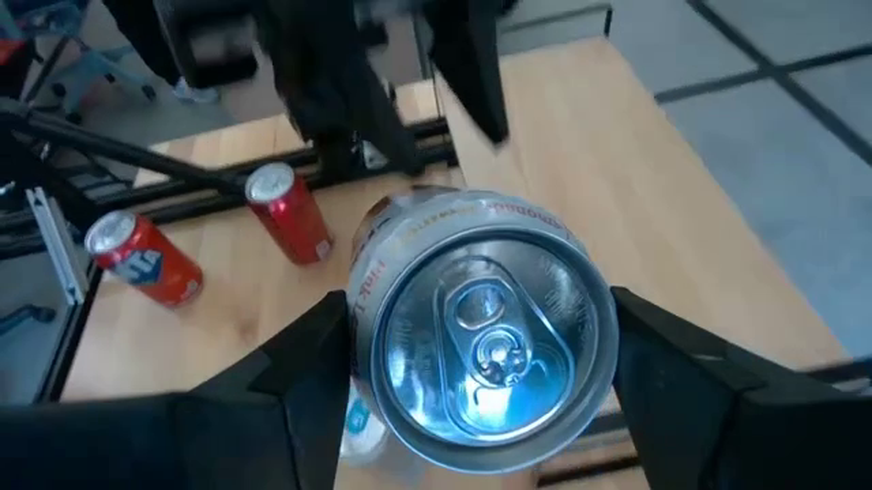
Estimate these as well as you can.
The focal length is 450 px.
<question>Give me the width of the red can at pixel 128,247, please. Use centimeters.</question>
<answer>I'd estimate 6.2 cm.</answer>
